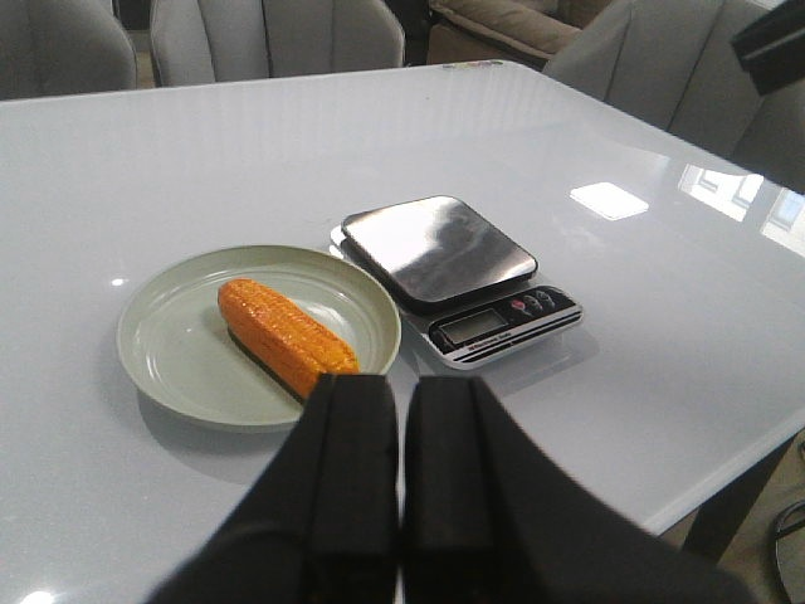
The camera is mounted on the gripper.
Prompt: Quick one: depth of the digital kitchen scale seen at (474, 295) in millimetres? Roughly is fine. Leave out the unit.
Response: 501

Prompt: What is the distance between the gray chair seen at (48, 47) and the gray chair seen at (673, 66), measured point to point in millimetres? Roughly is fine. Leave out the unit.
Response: 1046

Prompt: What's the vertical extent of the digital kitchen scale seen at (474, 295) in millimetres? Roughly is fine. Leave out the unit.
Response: 39

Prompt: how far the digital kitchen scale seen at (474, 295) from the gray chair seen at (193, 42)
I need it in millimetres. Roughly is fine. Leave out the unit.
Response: 835

